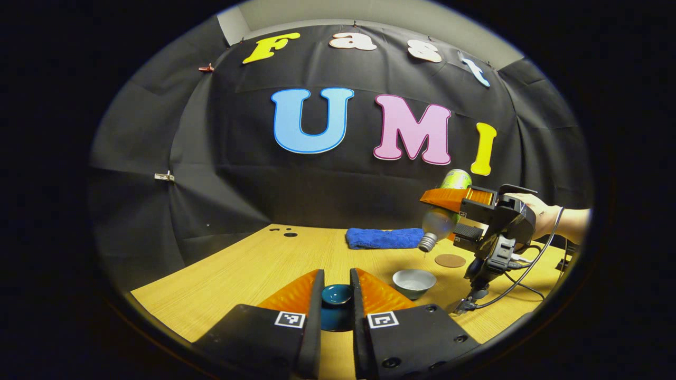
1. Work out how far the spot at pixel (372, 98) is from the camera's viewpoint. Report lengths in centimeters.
59
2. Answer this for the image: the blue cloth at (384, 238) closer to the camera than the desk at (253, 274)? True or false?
false
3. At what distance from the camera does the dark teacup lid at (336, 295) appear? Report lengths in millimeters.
105
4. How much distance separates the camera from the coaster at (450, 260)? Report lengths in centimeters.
36
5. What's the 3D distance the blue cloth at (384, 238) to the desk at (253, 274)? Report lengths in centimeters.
41
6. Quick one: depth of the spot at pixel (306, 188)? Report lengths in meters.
0.67
